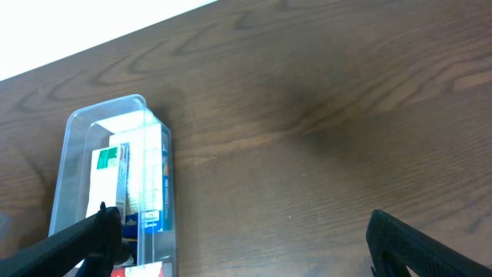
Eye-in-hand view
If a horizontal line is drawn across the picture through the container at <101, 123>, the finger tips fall below it.
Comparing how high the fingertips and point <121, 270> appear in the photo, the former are higher.
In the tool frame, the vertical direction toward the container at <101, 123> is down.
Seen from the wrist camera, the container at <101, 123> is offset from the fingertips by 23.4 cm left.
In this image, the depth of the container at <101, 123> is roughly 40.4 cm.
